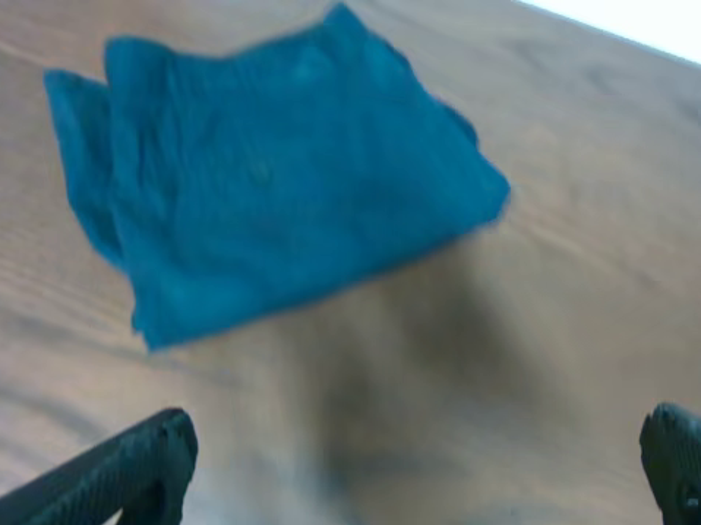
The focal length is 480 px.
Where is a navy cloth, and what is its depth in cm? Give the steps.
Pixel: (275, 170)
Opposite edges: (80, 223), (420, 85)
Apparent size = sqrt((420 - 80)^2 + (223 - 85)^2) = 367 px
Physical size ≈ 26.4 cm
Distance from the camera = focal length * physical size / apparent size = 480 * 26.4 / 367 = 34.5 cm
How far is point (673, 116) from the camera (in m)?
0.50
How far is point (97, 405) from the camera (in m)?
0.27
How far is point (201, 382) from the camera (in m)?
0.29
